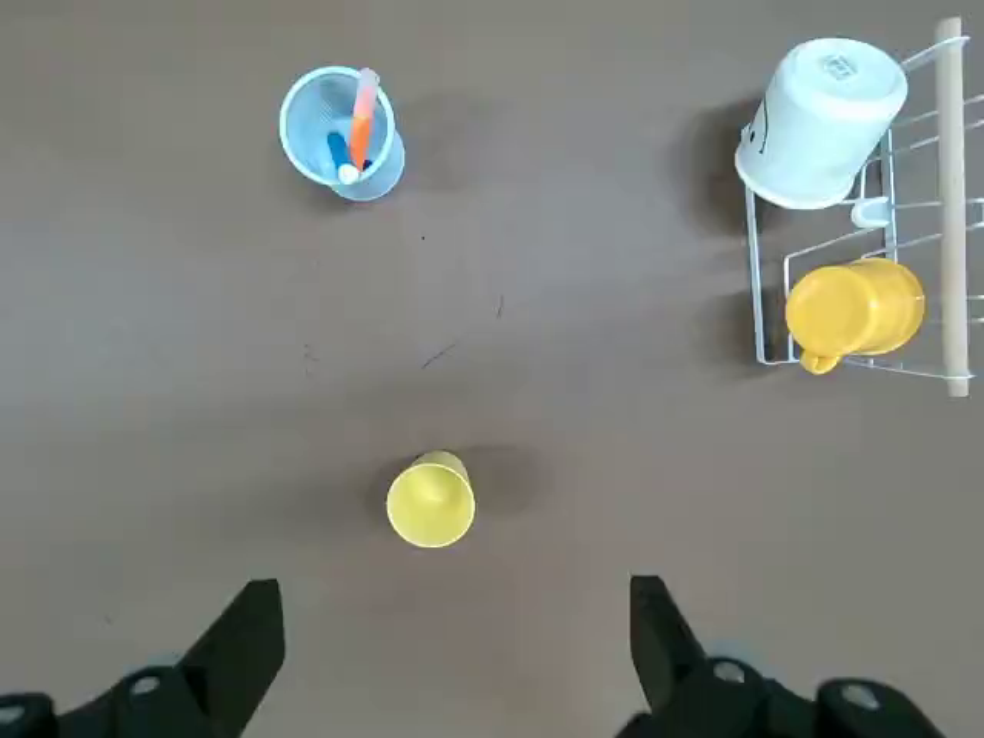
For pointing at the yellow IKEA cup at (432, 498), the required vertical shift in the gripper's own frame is down.
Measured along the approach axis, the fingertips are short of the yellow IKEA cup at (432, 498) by 41.4 centimeters.
